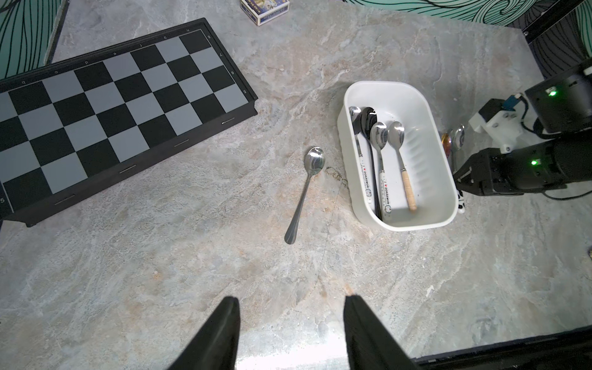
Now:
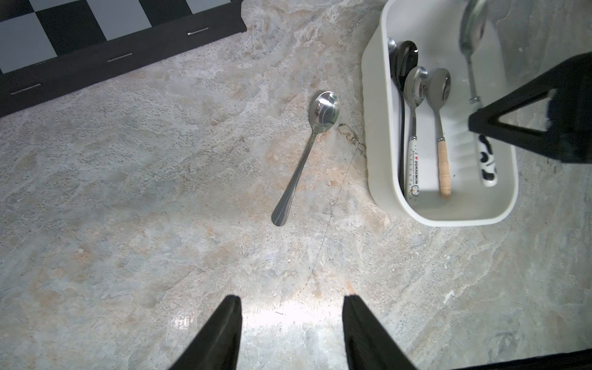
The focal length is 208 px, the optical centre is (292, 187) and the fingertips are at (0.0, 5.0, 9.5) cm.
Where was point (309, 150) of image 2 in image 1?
[307, 188]
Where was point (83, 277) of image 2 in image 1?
[157, 291]
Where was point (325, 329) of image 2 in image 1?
[333, 322]
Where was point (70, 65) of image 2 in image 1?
[154, 152]
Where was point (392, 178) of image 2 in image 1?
[364, 201]
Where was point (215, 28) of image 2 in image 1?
[238, 117]
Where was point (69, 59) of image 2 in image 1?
[155, 149]
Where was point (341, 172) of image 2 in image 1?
[332, 201]
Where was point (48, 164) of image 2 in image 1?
[135, 215]
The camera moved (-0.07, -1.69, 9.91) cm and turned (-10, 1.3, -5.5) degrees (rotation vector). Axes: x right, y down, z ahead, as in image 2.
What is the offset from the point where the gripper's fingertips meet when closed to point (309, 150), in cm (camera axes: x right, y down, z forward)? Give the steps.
Same point in image 1: (307, 188)
Lens distortion: small
Without the rotation = (307, 188) rotated by (10, -1.3, 5.5) degrees = (304, 153)
Parallax in x = 304 - 309 = -5 px, too small to triangulate
Estimated depth ≈ 25.5 cm
Right of the camera ≈ 2.1 cm
Down from the camera ≈ -4.3 cm
Offset = (right, down, depth) - fingertips = (2.1, -4.3, 25.5) - (0.0, 5.0, 9.5) = (2.1, -9.3, 16.0) cm
Is that point where the fingertips would close? no
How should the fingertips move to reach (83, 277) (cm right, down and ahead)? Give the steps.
Same point in image 1: (157, 291)
Lens distortion: small
Without the rotation = (157, 291) rotated by (10, -1.3, 5.5) degrees = (152, 237)
Parallax in x = 152 - 83 = 69 px
Pixels from centre = 152 - 292 = -140 px
Depth = (focal length × move right - pixels from centre × move ahead) / parallax = (208 × (-0.07) - (-140) × 9.91) / 69 = (-14.56 - (-1387.4)) / 69 = 1372.84 / 69 = 19.9 cm
Right of the camera ≈ -20.2 cm
Down from the camera ≈ 8.1 cm
Offset = (right, down, depth) - fingertips = (-20.2, 8.1, 19.9) - (0.0, 5.0, 9.5) = (-20.2, 3.1, 10.4) cm
Is that point where the fingertips would close? no
